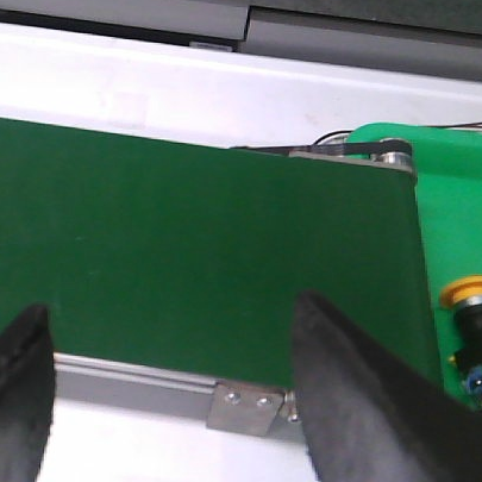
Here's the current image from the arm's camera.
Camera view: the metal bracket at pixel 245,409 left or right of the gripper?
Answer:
right
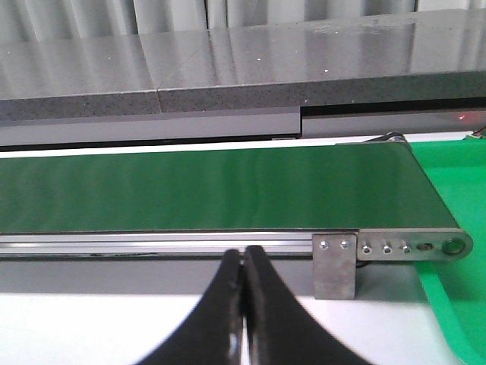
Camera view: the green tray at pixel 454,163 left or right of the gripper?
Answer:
right
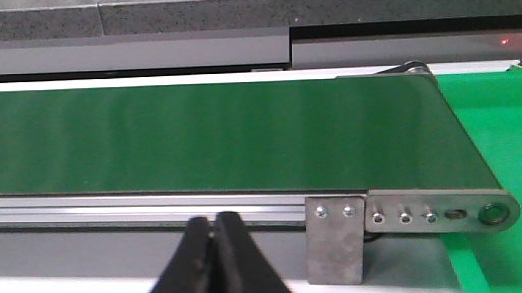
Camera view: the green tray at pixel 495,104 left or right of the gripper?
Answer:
right
